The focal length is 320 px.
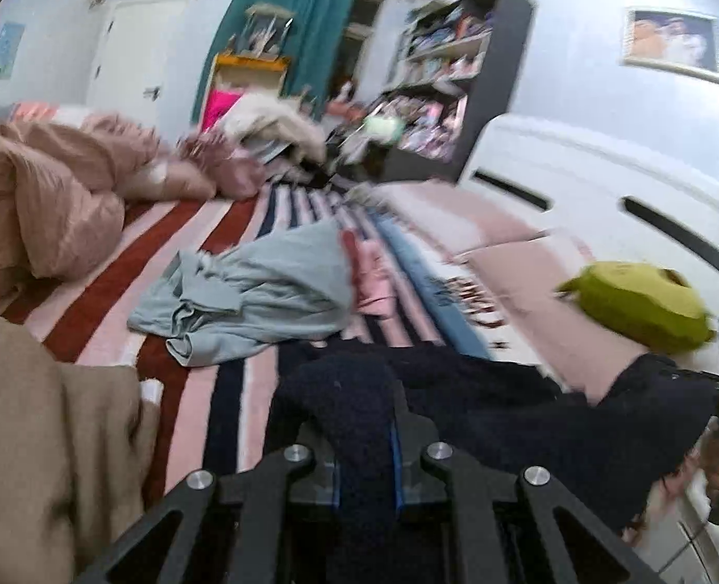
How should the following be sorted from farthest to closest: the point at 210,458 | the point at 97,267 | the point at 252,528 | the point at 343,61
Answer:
the point at 343,61 → the point at 97,267 → the point at 210,458 → the point at 252,528

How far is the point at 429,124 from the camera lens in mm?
1945

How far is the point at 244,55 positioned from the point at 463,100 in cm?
181.3

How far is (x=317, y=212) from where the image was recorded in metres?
1.027

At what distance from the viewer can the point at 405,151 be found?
144.4 centimetres

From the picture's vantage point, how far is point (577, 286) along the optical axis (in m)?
0.607

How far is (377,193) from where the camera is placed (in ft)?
4.120

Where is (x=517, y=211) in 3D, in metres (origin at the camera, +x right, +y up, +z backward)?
(0.637, 0.334, -1.159)

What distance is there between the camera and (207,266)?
416 mm

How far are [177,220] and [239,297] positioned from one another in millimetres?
457

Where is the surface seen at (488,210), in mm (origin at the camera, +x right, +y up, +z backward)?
(486, 315, -1116)

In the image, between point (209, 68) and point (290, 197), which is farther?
point (209, 68)

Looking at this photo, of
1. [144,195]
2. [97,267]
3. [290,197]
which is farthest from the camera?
[290,197]

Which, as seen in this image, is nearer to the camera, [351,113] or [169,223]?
[169,223]

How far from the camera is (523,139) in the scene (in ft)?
3.809

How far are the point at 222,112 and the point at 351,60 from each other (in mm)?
1318

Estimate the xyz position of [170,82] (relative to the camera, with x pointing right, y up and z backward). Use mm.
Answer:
(-1702, 1916, -2043)

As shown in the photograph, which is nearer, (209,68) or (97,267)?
(97,267)

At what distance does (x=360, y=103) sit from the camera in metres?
2.620

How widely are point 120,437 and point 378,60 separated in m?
3.277

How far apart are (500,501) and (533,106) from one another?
5.745 feet

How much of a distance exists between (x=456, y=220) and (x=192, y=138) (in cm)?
88.5

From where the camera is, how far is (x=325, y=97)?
2461 mm
